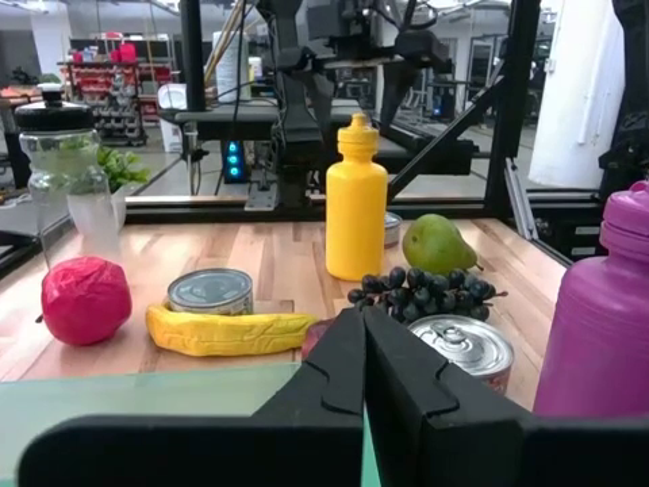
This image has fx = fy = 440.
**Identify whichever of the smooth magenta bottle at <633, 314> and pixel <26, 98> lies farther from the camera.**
pixel <26, 98>

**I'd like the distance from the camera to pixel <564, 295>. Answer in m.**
0.247 metres

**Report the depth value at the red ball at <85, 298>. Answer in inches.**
14.9 inches

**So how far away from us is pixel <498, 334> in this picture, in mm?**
362 millimetres

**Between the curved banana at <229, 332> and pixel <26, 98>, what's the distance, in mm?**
4351 millimetres

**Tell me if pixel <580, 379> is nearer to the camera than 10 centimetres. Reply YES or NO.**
NO

